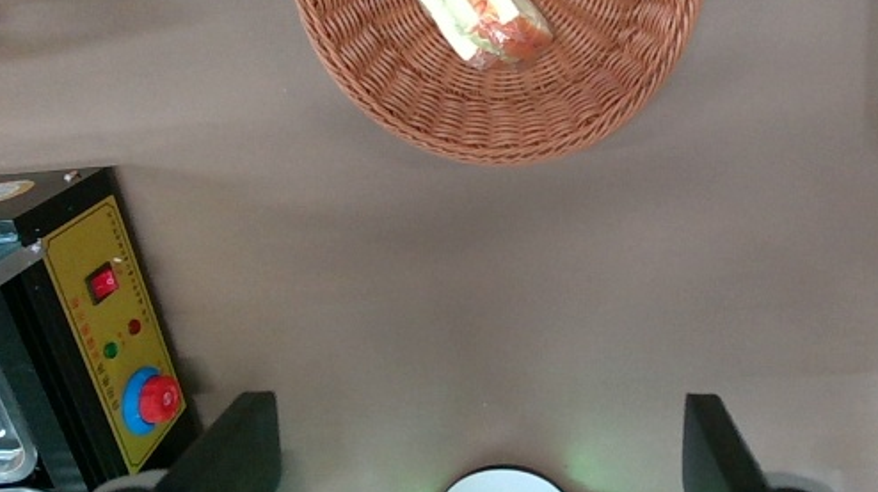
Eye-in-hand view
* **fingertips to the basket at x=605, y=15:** 42 cm
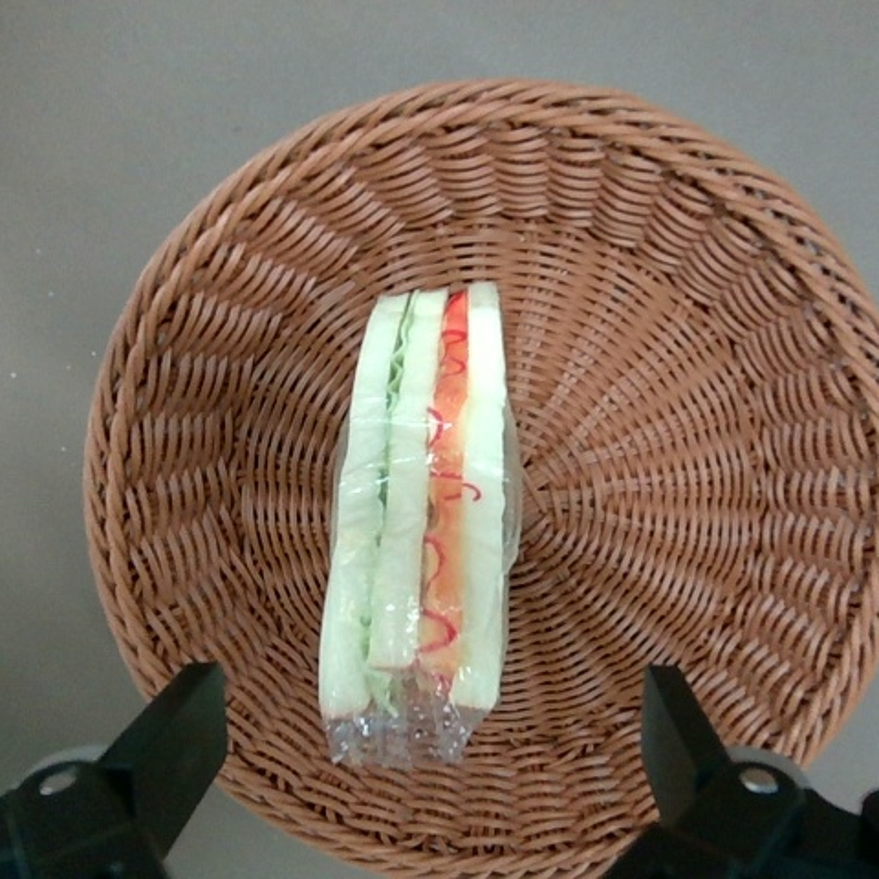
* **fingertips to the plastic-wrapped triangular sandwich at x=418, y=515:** 5 cm
